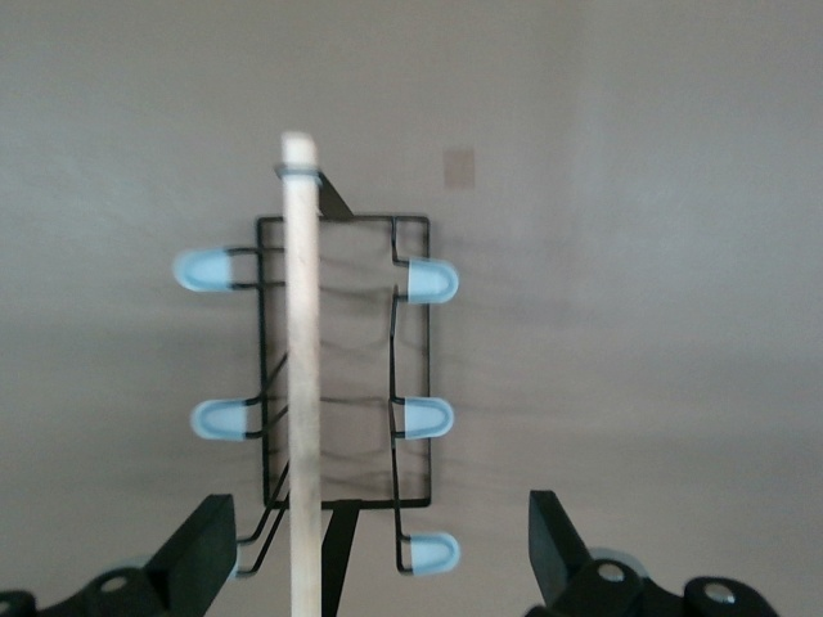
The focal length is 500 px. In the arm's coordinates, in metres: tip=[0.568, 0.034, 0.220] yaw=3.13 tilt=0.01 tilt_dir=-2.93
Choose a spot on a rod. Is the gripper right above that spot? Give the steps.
Rod: at (301, 387)
Where the gripper would land: (399, 368)
Offset right in the image ≈ -0.037 m
Offset up in the image ≈ 0.028 m (as if seen from straight overhead; perspective puts the point's pixel below the landing spot)
Image right, in the arm's axes = (cos(yaw), sin(yaw)) = (cos(3.13), sin(3.13)) = (-1.000, 0.012)
Image up, in the arm's axes = (-sin(yaw), cos(yaw)) = (-0.012, -1.000)
Move = offset right × image right + offset up × image up = -0.037 × (-1.000, 0.012) + 0.028 × (-0.012, -1.000) = (0.037, -0.028) m
Target = tip + move = (0.568, 0.034) + (0.037, -0.028) = (0.605, 0.006) m
Distance to move = √(0.037² + (-0.028)²) = 0.046 m
Lined up (within 0.02 m)? 0.046 ≥ 0.02, so no
